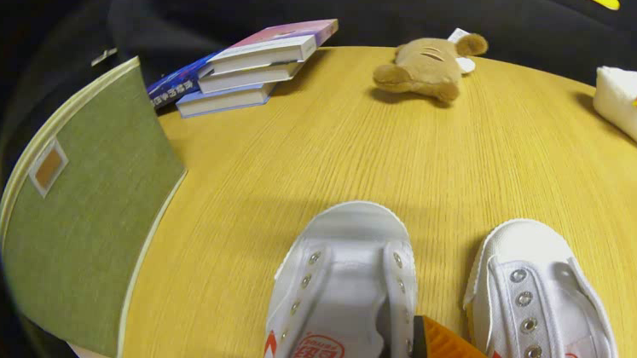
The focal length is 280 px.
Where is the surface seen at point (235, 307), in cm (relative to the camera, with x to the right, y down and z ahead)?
(-7.3, 11.0, 19.5)

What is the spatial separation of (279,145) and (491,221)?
249mm

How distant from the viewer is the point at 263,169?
0.305m

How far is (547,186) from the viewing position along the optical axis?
215 mm

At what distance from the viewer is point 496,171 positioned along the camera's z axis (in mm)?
243

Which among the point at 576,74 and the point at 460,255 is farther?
the point at 576,74

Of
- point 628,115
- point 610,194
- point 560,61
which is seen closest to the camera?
point 610,194

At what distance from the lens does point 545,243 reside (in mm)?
138

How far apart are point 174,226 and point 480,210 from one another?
1.009 feet

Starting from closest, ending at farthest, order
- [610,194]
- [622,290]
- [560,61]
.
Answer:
1. [622,290]
2. [610,194]
3. [560,61]

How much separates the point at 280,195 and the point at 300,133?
0.110 metres

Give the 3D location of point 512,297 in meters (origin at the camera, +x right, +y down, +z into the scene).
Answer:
(0.106, 0.077, 0.116)

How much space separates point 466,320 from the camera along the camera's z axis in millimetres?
144

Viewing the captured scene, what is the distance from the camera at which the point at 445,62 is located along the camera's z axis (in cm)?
32.9

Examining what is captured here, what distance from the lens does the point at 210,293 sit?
0.208 metres

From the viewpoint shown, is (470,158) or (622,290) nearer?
(622,290)

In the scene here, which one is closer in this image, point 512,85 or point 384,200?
point 384,200

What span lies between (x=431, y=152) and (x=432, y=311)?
0.189 metres

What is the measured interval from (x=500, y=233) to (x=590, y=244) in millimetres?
118

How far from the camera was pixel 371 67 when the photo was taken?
0.477 m

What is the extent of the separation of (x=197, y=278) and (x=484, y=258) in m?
0.234

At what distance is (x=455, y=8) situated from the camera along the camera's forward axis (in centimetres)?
48.5

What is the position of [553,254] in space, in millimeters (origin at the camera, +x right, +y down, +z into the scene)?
(151, 55, 129)
